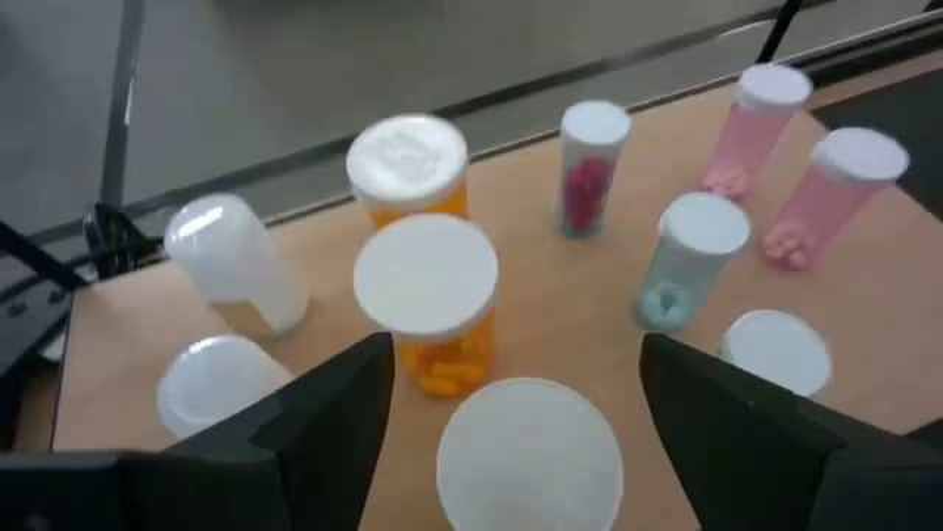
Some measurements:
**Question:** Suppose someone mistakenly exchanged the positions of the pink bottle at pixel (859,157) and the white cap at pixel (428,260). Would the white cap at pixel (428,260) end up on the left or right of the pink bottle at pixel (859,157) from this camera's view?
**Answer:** right

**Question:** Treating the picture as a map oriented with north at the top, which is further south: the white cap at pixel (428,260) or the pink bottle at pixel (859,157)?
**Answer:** the white cap

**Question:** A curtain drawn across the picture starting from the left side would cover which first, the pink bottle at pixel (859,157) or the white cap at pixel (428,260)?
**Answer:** the white cap

